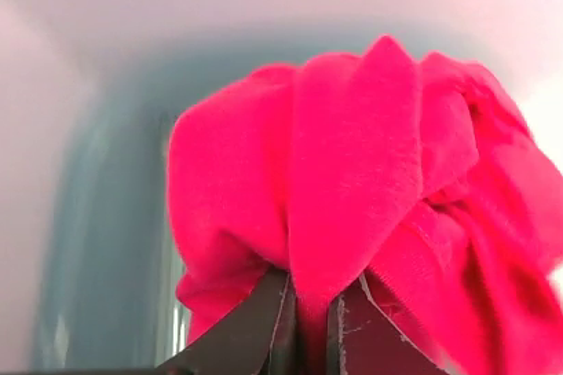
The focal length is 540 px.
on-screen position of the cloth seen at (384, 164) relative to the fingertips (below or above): above
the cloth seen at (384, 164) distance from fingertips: 0.044 meters
